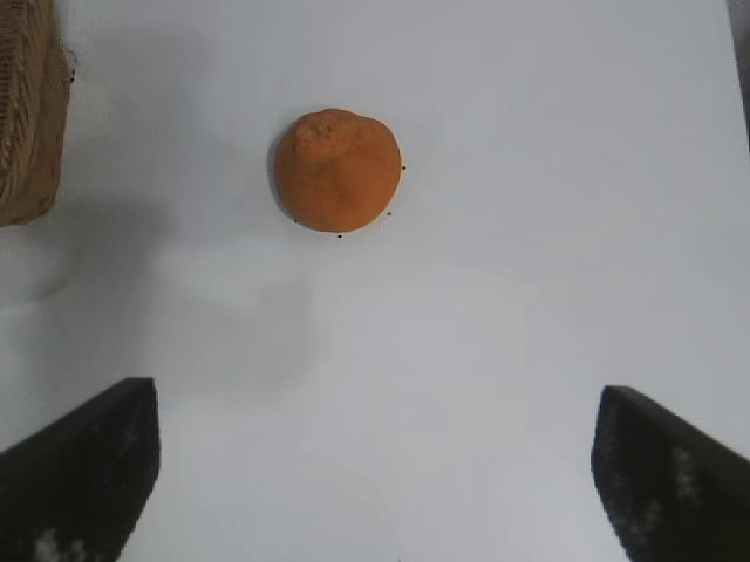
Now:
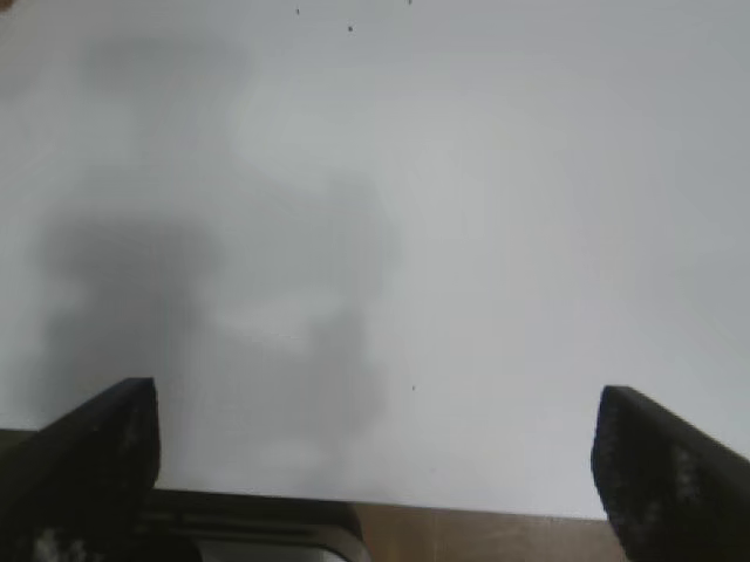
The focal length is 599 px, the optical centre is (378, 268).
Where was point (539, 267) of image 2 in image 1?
[492, 442]
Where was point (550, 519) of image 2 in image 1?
out of view
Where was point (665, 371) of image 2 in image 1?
[597, 528]
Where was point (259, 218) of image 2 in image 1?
[257, 401]
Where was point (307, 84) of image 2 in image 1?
[297, 285]
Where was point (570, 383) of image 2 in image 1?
[519, 541]
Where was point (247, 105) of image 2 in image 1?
[247, 303]
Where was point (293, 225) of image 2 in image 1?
[286, 407]
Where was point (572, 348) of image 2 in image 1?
[521, 510]
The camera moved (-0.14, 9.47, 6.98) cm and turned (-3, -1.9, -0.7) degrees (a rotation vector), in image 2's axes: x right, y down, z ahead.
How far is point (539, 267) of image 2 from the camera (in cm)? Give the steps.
Same point in image 1: (492, 442)
Lens distortion: small
Without the rotation = (492, 442) rotated by (3, 1.9, 0.7) degrees = (509, 411)
Parallax in y = 411 - 267 = 144 px
Pixels from centre = 411 - 268 = 143 px
Depth = (focal length * move down - pixels from centre * move ahead) / parallax = (599 * 9.47 - 143 * 6.98) / 144 = (5672.53 - 998.14) / 144 = 4674.39 / 144 = 32.5 cm
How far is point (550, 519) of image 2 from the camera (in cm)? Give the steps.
Same point in image 1: out of view, so can't triangulate
Depth ~ 32.2 cm
